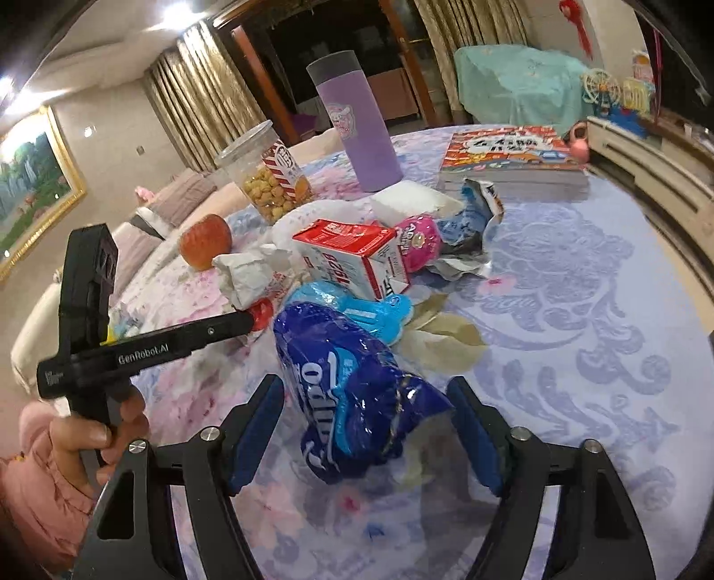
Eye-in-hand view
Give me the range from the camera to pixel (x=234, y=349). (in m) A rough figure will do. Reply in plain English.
Pixel (x=234, y=349) appears at a camera distance of 0.22m.
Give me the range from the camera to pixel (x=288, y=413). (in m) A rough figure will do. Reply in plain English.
Pixel (x=288, y=413) appears at a camera distance of 0.16m.
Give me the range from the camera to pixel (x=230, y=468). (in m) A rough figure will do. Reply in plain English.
Pixel (x=230, y=468) appears at a camera distance of 0.06m.
